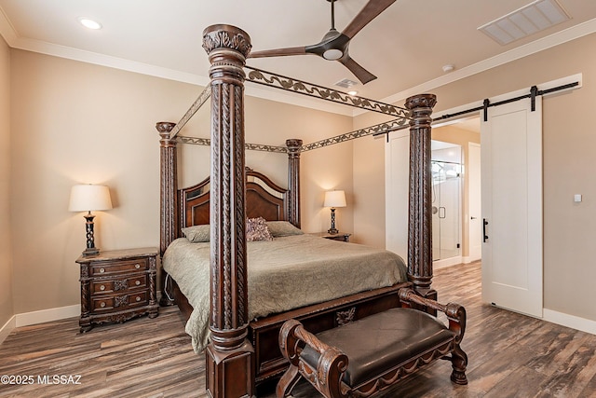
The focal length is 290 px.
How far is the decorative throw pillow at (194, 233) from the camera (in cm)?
355.3
